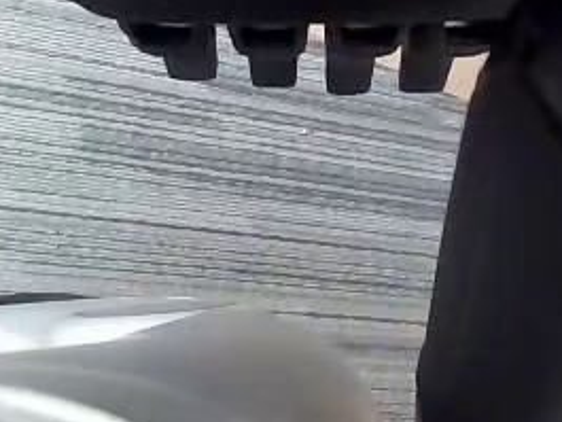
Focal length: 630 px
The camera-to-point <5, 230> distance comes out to 49.5 cm.
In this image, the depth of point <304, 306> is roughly 54.9 cm.
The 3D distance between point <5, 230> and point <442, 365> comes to 48.7 cm.
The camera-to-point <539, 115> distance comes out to 4.7 cm.
